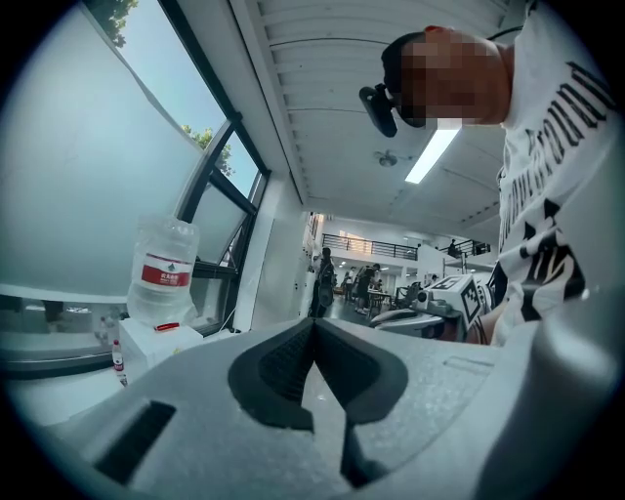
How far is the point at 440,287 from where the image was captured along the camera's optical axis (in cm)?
20.8

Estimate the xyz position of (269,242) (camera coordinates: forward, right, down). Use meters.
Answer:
(1.829, -0.539, -0.047)

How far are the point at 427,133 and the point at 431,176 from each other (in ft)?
2.764

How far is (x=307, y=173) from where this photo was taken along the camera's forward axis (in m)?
2.493

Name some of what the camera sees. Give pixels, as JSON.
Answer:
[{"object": "jug", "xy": [163, 270]}]

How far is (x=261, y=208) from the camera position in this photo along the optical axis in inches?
76.19

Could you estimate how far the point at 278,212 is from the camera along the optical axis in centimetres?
202.6

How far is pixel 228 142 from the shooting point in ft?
4.143

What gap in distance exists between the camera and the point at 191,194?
913 millimetres

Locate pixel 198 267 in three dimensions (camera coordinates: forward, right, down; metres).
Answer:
(1.119, -1.000, 0.185)

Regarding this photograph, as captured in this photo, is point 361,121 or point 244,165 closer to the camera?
point 361,121

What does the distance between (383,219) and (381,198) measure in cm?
52.6

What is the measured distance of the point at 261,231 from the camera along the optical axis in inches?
72.93

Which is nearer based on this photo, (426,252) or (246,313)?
(246,313)

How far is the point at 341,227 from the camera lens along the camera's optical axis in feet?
14.884

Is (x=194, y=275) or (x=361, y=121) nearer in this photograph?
(x=194, y=275)

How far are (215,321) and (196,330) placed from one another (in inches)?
16.47

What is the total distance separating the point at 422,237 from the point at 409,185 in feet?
10.049
